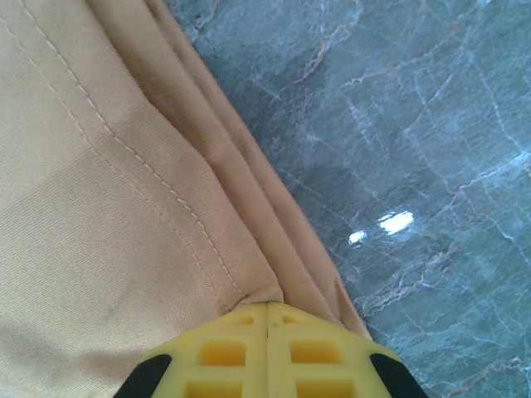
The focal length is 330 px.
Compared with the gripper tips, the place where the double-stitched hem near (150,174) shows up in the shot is higher.
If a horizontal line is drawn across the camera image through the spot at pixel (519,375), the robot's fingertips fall above it.
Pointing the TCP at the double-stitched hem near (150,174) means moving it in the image up.
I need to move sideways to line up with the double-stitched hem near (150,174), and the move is 3 cm left.
